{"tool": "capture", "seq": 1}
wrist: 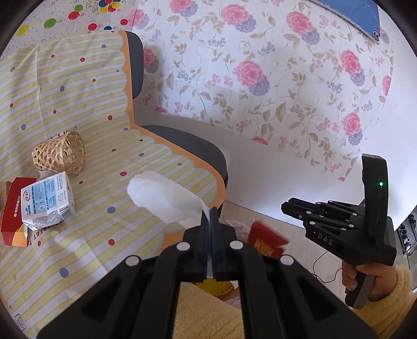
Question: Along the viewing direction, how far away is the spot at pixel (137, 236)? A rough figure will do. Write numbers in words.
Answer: Eight inches

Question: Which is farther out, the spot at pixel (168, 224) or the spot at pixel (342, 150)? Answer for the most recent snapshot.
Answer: The spot at pixel (342, 150)

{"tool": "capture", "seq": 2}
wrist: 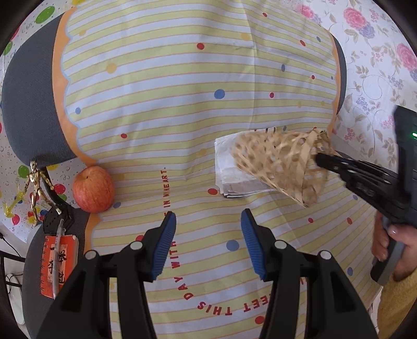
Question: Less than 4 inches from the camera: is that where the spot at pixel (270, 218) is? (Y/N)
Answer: N

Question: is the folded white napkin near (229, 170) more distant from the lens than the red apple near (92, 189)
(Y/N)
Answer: Y

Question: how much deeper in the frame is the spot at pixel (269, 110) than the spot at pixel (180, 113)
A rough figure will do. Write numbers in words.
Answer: Two inches

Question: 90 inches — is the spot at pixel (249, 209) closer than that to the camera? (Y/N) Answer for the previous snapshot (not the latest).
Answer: Y

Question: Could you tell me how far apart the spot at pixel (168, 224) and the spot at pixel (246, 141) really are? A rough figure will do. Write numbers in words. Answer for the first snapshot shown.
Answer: Twenty-two inches

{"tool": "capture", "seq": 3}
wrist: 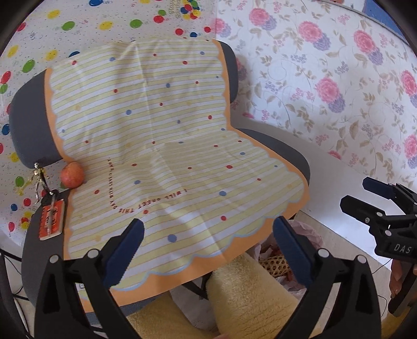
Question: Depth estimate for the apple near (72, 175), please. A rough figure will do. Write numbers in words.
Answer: Twelve inches

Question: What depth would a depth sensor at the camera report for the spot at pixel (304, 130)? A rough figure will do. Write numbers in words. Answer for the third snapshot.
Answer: Twenty-five inches

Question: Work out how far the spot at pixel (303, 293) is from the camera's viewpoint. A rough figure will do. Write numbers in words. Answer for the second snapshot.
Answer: Five inches

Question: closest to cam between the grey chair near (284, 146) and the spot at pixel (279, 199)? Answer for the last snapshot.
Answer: The spot at pixel (279, 199)

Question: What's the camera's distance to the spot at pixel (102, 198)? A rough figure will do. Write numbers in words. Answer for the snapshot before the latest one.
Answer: Eight inches

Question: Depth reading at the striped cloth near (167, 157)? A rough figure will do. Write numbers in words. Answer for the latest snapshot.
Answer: Seventeen inches

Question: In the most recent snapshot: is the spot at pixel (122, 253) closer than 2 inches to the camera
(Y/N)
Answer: N

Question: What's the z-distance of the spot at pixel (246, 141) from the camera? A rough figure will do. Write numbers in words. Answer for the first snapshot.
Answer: Twenty-seven inches

